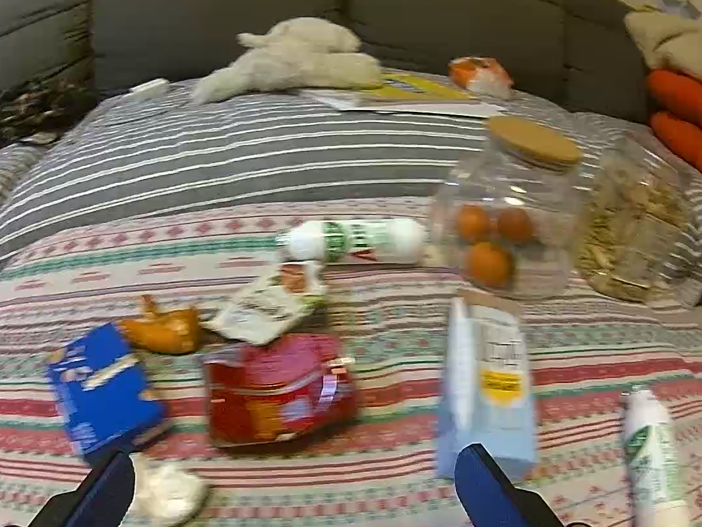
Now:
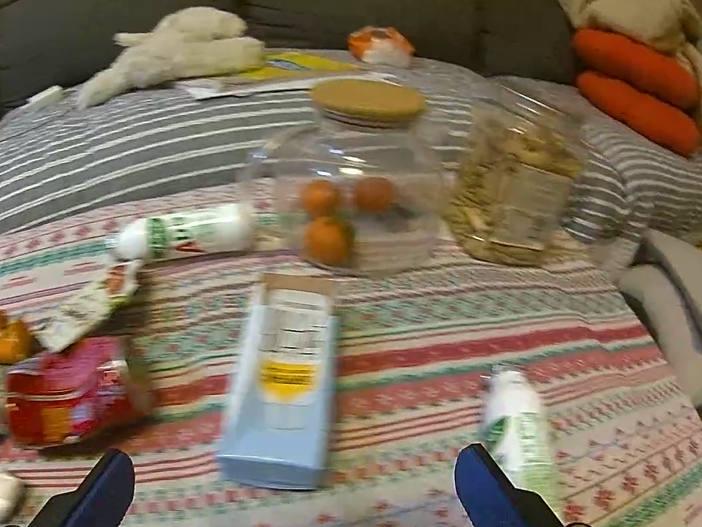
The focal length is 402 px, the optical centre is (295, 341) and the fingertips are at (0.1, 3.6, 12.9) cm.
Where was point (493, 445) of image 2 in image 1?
[638, 449]
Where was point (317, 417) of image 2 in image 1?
[529, 419]
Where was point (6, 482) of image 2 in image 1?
[190, 482]
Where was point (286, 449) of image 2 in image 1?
[511, 446]
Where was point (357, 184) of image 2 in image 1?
[501, 214]
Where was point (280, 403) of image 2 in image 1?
[498, 407]
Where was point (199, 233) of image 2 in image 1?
[378, 242]
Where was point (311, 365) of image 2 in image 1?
[517, 375]
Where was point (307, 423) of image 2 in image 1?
[522, 424]
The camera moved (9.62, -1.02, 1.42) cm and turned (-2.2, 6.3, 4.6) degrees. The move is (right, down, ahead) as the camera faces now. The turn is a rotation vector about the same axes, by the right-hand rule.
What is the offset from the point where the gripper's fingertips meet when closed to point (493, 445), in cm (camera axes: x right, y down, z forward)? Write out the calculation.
Match in image 1: (638, 449)
Lens distortion: too large to triangulate
Depth ~ 18.7 cm
Right of the camera ~ 10.4 cm
Down from the camera ~ 5.5 cm
From the fingertips = (right, down, depth) - fingertips = (10.4, 5.5, 18.7) - (0.1, 3.6, 12.9) = (10.3, 1.9, 5.8) cm
If I closed now, would that point be between the fingertips? no
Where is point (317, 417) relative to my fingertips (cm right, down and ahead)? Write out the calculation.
Match in image 1: (529, 419)
Lens distortion: too large to triangulate
Depth ~ 18.4 cm
Right of the camera = (x - centre x) * depth / focal length = (317 - 295) * 18.4 / 402 = 1.0 cm
Down from the camera = (y - centre y) * depth / focal length = (417 - 341) * 18.4 / 402 = 3.5 cm
From the fingertips = (right, down, depth) - fingertips = (1.0, 3.5, 18.4) - (0.1, 3.6, 12.9) = (0.9, -0.1, 5.5) cm
If I closed now, would that point be between the fingertips? no
